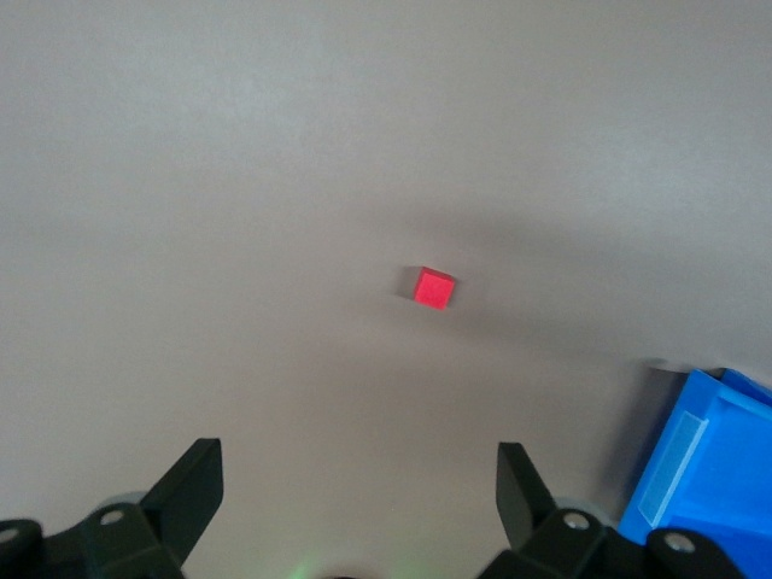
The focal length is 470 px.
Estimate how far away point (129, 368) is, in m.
0.579
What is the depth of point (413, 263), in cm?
54.5
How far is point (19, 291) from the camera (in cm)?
55.2
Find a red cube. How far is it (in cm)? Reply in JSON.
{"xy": [436, 284], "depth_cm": 52.3}
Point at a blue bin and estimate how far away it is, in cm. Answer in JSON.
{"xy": [706, 481], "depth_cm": 62.0}
